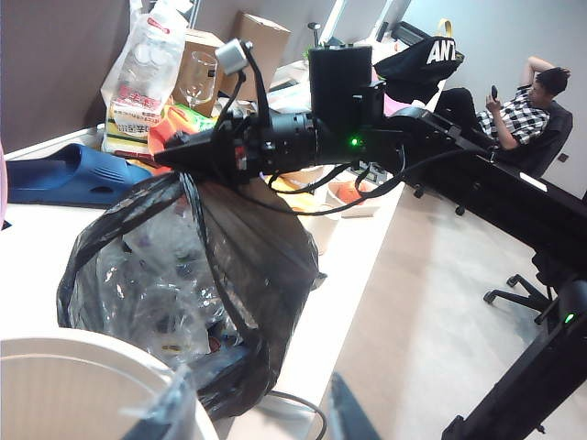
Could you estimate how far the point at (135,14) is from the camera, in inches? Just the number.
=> 32.1
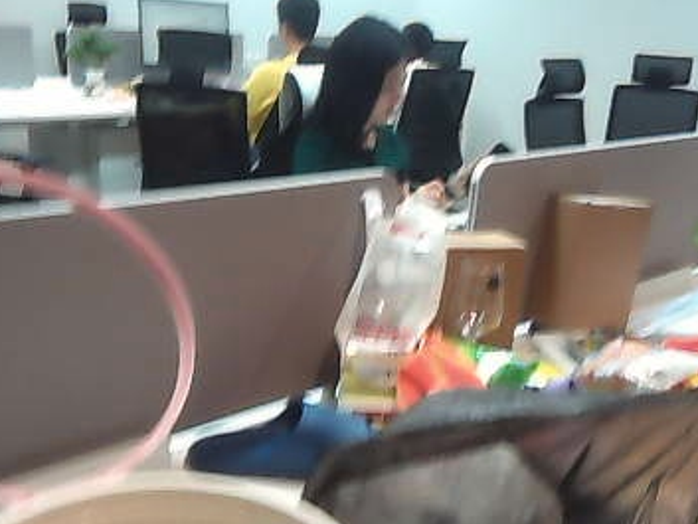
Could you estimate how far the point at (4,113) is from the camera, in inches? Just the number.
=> 159.8
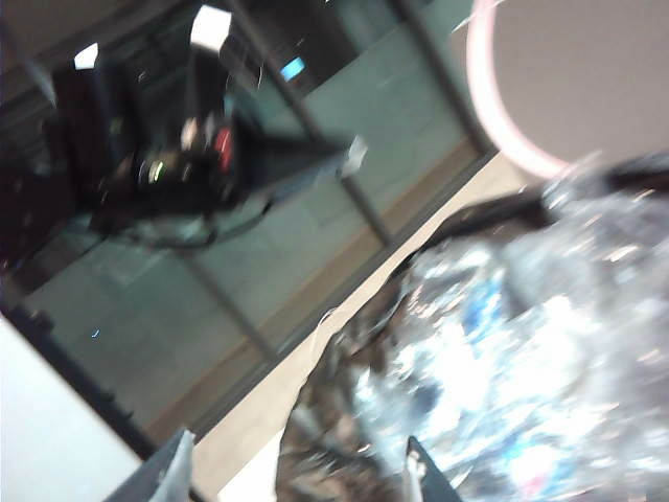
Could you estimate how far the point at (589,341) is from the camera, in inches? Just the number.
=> 7.3
